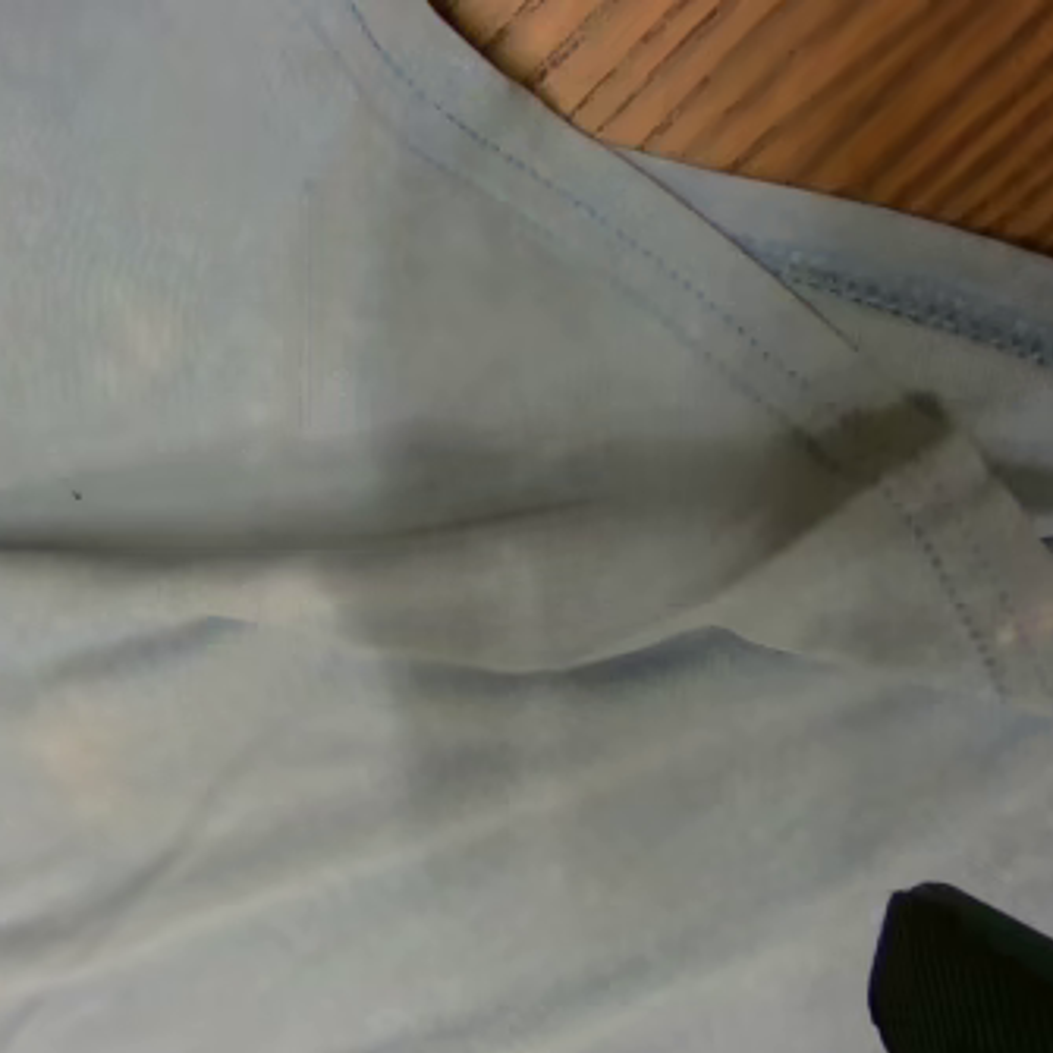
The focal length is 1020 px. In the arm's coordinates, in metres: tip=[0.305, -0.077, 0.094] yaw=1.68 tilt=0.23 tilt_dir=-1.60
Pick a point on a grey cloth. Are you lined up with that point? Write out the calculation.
Grey cloth: at (363, 539)
Spot straight below the gripper: (525, 551)
Error right in the image: about -0.031 m
Error up in the image: about -0.002 m
Image right, in the arm's axes = (cos(yaw), sin(yaw)) = (cos(1.68), sin(1.68)) = (-0.109, 0.994)
Image up, in the arm's axes = (-sin(yaw), cos(yaw)) = (-0.994, -0.109)
Move = error right * image right + error up * image up = -0.031 * (-0.109, 0.994) + (-0.002) * (-0.994, -0.109) = (0.005, -0.031) m
Goal = tip + move = (0.305, -0.077) + (0.005, -0.031) = (0.310, -0.108) m
Length of the move = sqrt(0.005^2 + (-0.031)^2) = 0.031 m
Lined up (within 0.02 m)? 0.031 >= 0.02, so no
